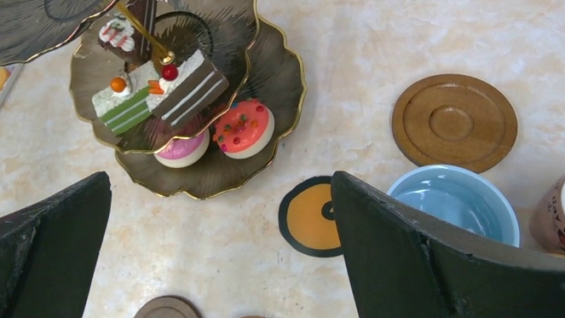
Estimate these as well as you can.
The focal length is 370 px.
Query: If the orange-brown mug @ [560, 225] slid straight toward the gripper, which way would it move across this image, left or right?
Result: Left.
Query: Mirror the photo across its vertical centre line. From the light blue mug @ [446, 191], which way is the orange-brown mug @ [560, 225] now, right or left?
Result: Left.
